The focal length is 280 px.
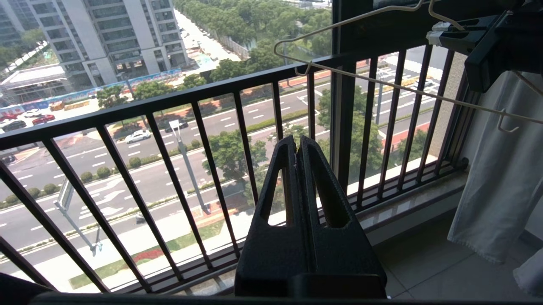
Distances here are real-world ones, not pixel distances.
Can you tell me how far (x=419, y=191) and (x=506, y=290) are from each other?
0.593 m

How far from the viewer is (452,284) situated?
4.522 feet

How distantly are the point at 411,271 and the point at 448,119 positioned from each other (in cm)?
84.7

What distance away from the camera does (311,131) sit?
1.156 m

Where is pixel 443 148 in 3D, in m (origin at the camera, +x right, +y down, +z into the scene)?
(0.978, -0.048, 1.566)

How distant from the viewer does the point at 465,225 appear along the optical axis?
1043 mm

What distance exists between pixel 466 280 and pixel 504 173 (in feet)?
2.615

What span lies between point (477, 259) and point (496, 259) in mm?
615

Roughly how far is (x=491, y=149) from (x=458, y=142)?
789mm

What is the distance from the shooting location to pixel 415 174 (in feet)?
5.264

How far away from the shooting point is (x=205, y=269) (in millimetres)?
1260

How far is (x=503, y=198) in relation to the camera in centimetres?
90.8

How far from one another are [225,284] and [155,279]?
31.7 cm

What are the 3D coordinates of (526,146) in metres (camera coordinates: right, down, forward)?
(0.746, -0.028, 0.799)

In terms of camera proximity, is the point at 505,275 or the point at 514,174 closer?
the point at 514,174

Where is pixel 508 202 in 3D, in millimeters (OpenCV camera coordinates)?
(777, 151, 895)

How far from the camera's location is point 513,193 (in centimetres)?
87.4

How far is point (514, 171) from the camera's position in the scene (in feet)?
2.808

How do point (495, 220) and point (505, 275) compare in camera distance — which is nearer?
point (495, 220)

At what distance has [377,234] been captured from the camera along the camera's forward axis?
1498 millimetres
